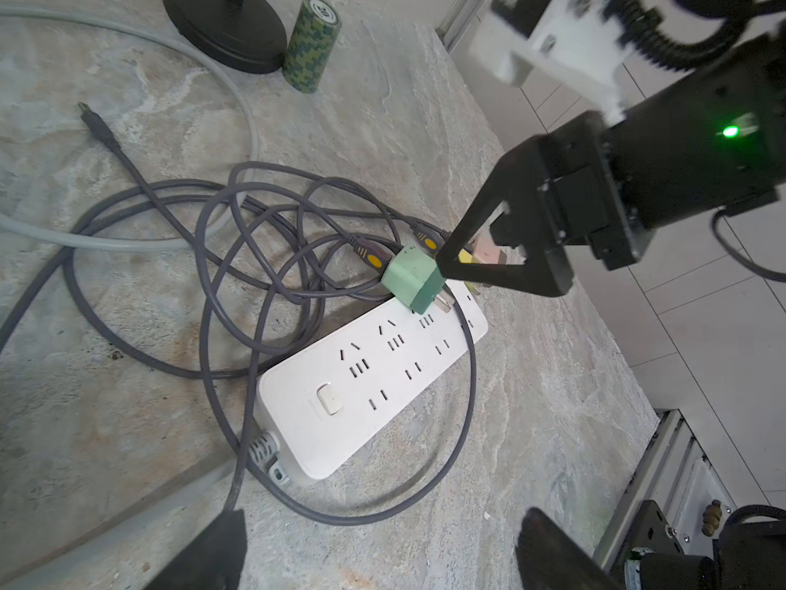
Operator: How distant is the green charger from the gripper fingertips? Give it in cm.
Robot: 20.8
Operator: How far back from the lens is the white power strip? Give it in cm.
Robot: 23.0
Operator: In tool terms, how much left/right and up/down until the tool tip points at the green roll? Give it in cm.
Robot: left 6.0 and up 16.2
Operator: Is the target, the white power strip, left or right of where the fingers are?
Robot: left
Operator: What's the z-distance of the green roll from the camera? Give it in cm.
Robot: 32.9
